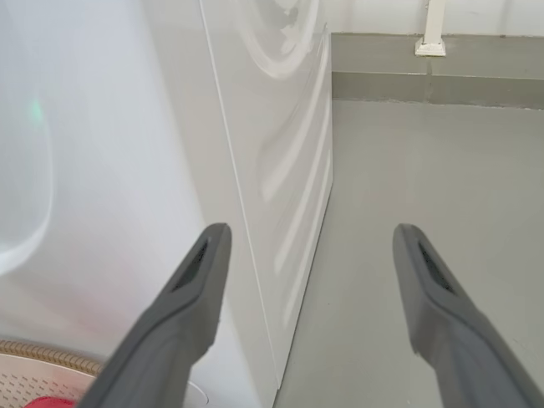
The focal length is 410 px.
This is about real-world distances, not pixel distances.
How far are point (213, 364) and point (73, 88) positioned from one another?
0.238 meters

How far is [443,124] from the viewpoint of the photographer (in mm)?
805

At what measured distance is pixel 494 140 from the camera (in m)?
0.757

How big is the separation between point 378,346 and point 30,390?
365 millimetres

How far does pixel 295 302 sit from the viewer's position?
49.1 centimetres

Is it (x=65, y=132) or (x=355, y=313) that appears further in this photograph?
(x=355, y=313)

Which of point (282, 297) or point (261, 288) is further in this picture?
point (282, 297)

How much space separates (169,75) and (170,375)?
135 millimetres

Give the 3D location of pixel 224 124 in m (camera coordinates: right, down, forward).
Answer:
(-0.027, -0.045, 0.228)

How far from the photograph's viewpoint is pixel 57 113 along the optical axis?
0.628 feet

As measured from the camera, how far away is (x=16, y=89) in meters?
0.213

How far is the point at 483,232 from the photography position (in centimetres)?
60.1

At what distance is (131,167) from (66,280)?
0.140 meters

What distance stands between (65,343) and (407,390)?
1.133 feet

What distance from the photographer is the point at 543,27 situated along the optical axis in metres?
0.892

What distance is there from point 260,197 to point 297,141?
11.5 cm

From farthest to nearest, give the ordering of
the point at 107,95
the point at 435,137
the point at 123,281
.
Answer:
1. the point at 435,137
2. the point at 123,281
3. the point at 107,95

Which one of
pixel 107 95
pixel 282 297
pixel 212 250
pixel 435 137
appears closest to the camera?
pixel 212 250

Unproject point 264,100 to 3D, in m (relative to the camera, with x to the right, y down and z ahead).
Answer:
(-0.007, -0.075, 0.292)

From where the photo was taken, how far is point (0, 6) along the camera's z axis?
0.589ft

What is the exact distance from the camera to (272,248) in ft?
1.193

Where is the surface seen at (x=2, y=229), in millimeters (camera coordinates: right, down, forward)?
(-201, 19, 316)

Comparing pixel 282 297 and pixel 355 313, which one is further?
pixel 355 313
